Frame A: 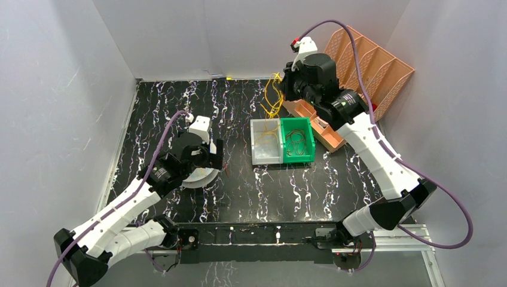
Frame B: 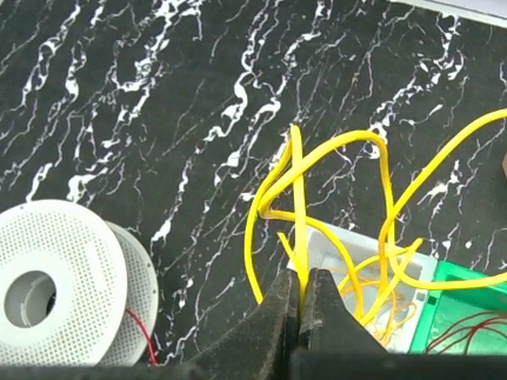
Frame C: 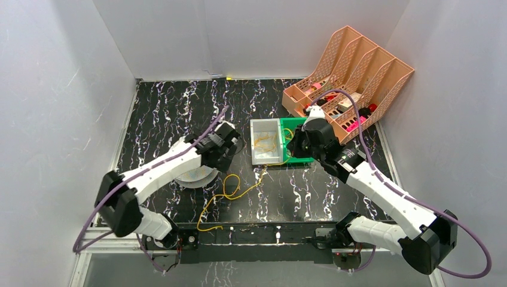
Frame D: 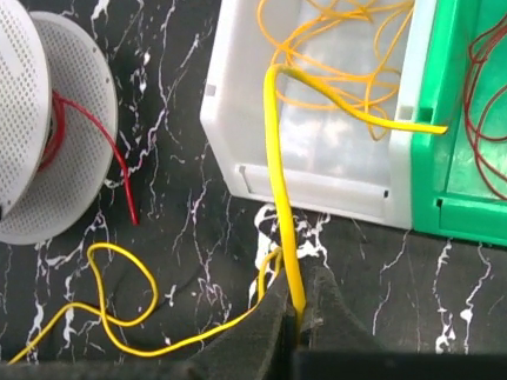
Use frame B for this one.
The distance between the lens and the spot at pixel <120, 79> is 669 millimeters.
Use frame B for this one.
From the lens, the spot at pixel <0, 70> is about 727 millimeters away.
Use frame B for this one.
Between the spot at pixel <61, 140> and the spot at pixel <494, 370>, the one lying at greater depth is the spot at pixel <61, 140>.
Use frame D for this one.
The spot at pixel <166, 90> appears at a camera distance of 409 millimeters.
